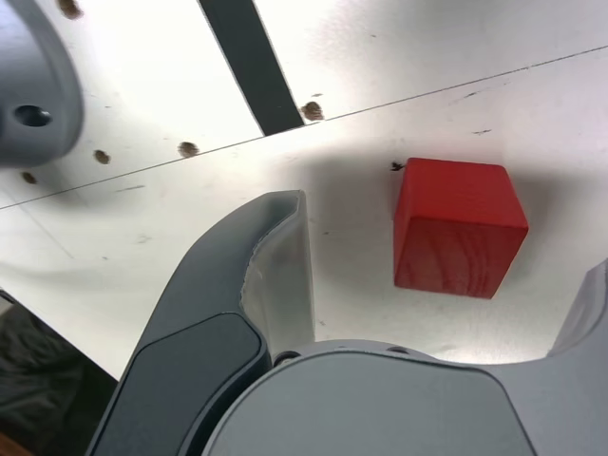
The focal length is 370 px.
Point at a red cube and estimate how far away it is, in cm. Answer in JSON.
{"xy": [461, 223], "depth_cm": 12.9}
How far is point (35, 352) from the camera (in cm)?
61.3
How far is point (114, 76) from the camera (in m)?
0.160
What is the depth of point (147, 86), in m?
0.160
